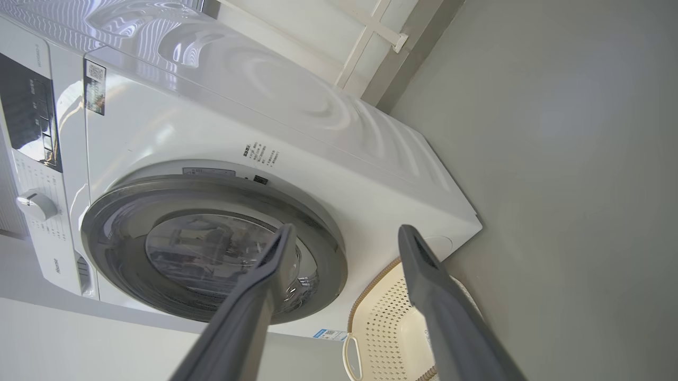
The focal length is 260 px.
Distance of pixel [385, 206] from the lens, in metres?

The camera is 0.474 metres from pixel [385, 206].

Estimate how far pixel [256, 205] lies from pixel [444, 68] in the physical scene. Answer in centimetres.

Estimated: 87.9 centimetres.

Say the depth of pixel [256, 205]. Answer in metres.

About 0.382 metres from the camera.

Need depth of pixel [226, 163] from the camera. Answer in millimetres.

Maybe 392 millimetres.

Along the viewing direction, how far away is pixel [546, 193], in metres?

Pixel [546, 193] sits about 0.473 metres away.

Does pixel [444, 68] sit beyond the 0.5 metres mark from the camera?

yes

